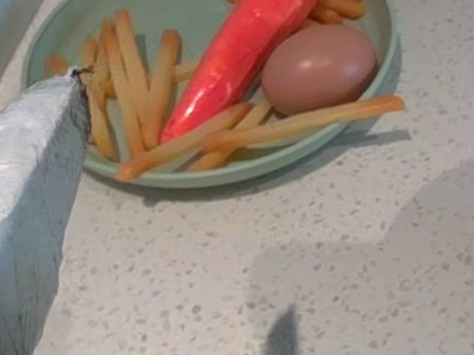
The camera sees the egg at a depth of 13 in.
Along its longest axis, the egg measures 2 in.
